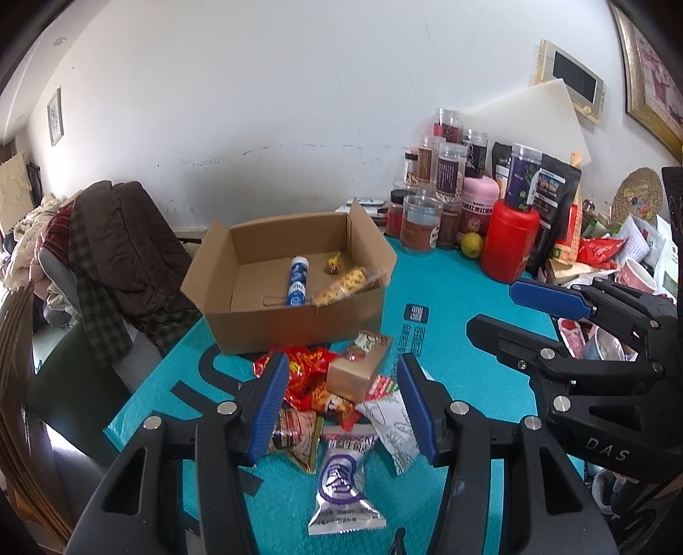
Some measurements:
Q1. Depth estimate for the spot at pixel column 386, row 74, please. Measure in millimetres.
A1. 465 mm

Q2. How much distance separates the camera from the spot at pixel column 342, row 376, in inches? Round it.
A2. 10 in

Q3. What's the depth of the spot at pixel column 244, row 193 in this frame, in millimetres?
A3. 768 mm

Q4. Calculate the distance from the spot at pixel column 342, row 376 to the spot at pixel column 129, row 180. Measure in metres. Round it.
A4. 1.24 m

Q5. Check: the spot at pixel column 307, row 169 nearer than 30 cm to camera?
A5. no

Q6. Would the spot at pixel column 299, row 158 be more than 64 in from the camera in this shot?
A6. no

